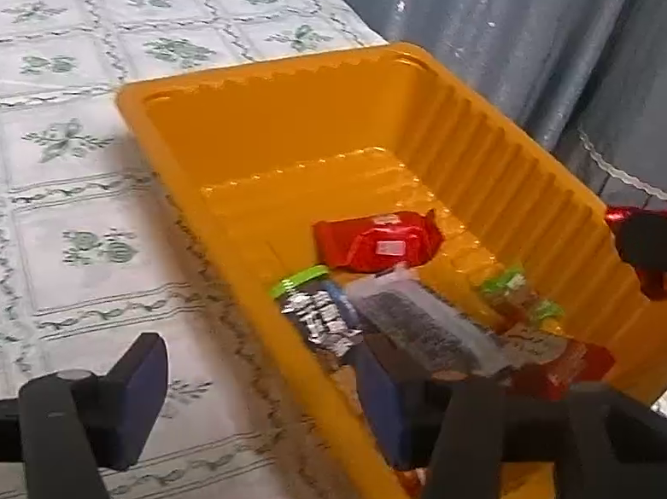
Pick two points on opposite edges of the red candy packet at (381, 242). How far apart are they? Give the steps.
Real span ≈ 6.8 cm
Edges: (317, 251), (441, 234)
Span in pixels = √((441 - 317)² + (251 - 234)²) = 125 px
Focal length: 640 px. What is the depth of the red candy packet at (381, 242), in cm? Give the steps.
Depth = focal length × real span / span in pixels = 640 × 6.8 / 125 = 34.8 cm
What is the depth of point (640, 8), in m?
1.109
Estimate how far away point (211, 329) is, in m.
0.305
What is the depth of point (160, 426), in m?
0.261
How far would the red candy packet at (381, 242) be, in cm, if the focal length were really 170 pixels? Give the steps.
Depth = focal length × real span / span in pixels = 170 × 6.8 / 125 = 9.2 cm
